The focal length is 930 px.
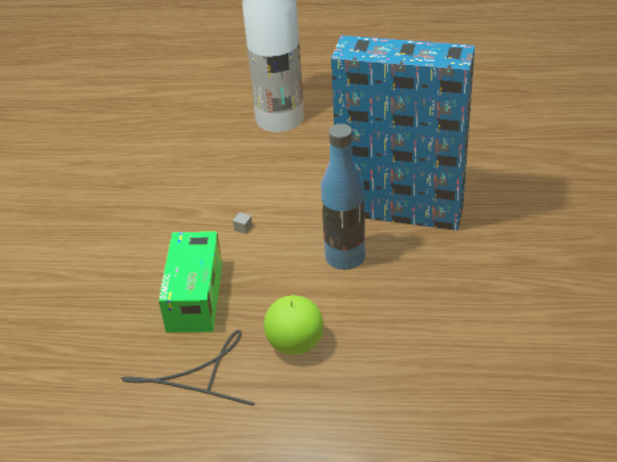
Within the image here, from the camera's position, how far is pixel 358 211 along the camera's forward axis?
4.242 ft

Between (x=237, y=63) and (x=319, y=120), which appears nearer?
(x=319, y=120)

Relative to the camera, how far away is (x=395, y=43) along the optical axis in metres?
1.271

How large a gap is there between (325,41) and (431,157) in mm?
589

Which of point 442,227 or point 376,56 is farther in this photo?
point 442,227

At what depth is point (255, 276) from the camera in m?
1.358

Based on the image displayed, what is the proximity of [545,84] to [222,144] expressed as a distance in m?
0.590

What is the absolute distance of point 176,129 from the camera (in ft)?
5.382

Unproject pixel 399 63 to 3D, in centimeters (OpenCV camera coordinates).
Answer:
(12.1, -22.4, 123.4)

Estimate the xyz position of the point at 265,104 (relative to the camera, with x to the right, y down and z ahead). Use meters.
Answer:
(-0.074, -0.218, 1.583)

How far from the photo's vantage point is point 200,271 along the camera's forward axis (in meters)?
1.277

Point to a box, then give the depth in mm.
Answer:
[406, 125], 1298 mm

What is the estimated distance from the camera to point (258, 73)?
1.545m

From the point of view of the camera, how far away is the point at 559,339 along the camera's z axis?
4.082 ft

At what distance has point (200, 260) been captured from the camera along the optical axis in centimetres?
129.3

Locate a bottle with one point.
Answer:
(273,48)

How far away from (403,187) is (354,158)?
0.281ft

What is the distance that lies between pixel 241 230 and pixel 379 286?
0.784 ft
